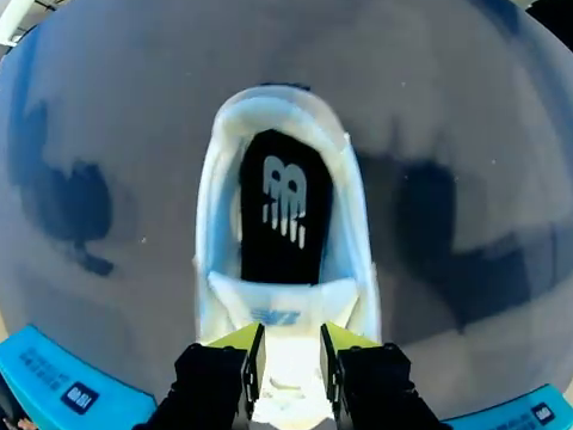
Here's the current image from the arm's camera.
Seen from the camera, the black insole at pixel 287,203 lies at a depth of 16.2 cm.
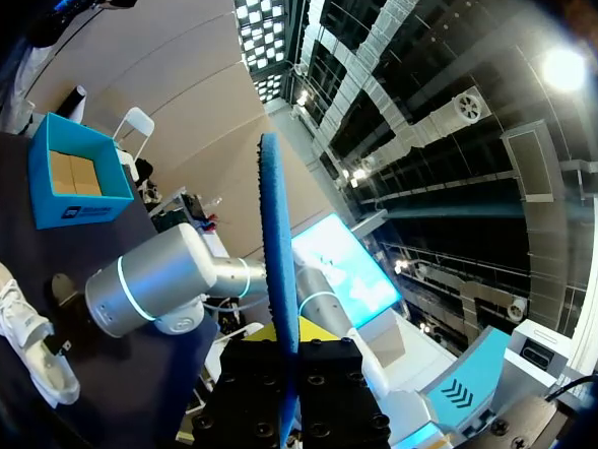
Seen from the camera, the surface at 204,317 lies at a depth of 88.0 cm.
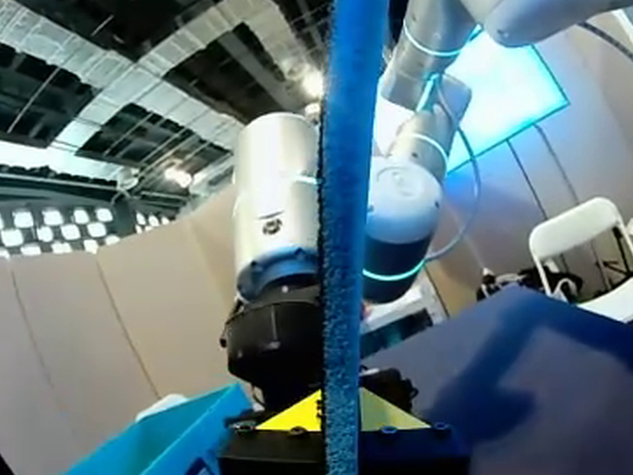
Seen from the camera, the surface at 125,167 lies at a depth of 662.6 cm.
